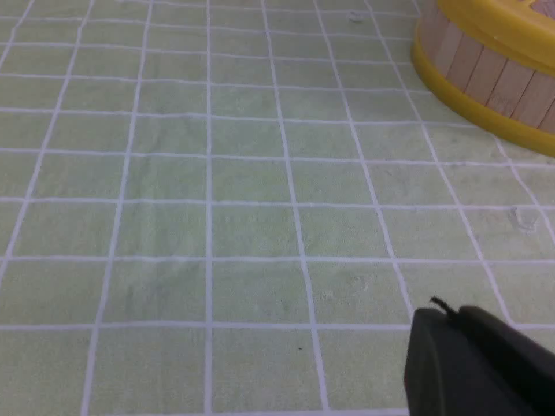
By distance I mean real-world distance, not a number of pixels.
> What distance separates the point at (479,374) from the point at (355,215)? No need to be exact.
21 centimetres
> Tell me the distance from the camera to the point at (252,279). No need to be exact.
26 centimetres
> What's the distance to the point at (190,88) from the camera position? No need to be exact.
36 centimetres
> From the viewpoint of this shot, is the point at (498,363) under 7 centimetres away?
No
> What's the depth of the point at (146,223) in this frame? No need to be exact.
27 centimetres
> What's the z-distance of the point at (479,374) from the camera? No need to be exact.
9 centimetres
> Check: the point at (355,215) nearer than 37 centimetres to camera?
Yes
